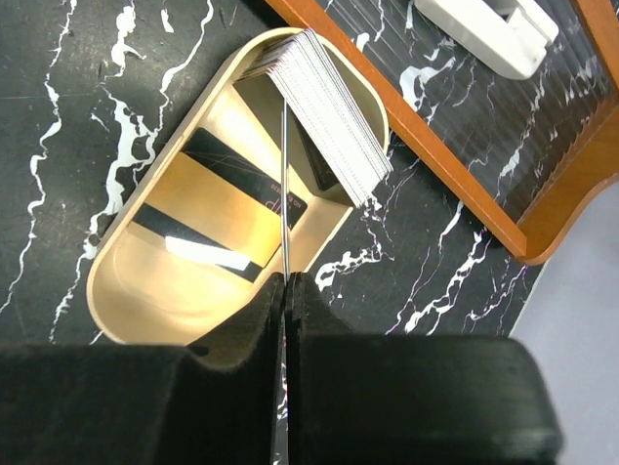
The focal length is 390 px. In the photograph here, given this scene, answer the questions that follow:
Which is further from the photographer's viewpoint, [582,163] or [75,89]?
[582,163]

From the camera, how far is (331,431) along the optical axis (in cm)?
3.1

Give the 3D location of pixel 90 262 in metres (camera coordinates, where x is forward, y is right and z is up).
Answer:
(0.219, -0.126, -0.017)

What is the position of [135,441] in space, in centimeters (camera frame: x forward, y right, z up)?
(2.8, -1.3, -1.6)

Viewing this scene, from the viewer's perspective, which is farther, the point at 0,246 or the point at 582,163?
the point at 582,163

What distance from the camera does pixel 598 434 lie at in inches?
14.13

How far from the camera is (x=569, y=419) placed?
38.0cm

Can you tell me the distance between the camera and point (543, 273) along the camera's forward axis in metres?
0.404

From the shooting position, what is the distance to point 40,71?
0.185 metres

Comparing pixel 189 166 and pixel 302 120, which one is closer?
pixel 302 120

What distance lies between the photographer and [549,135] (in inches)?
13.35

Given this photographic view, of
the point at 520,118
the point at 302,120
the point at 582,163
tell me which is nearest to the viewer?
the point at 302,120

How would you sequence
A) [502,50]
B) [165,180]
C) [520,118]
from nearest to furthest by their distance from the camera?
[165,180] → [502,50] → [520,118]

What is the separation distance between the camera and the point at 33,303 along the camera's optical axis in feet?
0.699

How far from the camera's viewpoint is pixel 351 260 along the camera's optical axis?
29.3cm

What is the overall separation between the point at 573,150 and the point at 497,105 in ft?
0.348

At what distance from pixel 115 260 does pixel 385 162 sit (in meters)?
0.162

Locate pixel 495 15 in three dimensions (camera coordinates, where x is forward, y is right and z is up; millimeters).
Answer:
(243, 118, 138)

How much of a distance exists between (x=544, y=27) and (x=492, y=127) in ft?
0.249

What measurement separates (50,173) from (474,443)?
0.230 m

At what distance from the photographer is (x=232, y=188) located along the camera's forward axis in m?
0.233

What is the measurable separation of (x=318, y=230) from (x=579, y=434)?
13.84 inches

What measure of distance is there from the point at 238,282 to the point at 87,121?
0.414ft
